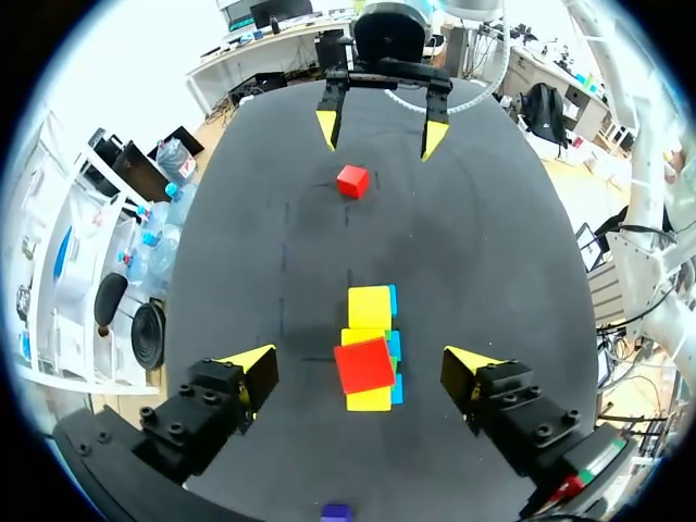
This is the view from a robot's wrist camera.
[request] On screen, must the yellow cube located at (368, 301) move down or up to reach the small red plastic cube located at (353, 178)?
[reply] up
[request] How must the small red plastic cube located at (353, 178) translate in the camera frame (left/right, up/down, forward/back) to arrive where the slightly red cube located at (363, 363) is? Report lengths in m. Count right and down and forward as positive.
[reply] [0.009, 0.170, -0.154]
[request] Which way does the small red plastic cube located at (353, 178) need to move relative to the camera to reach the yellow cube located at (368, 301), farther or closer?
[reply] closer
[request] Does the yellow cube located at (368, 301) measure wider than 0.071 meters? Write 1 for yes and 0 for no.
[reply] 0
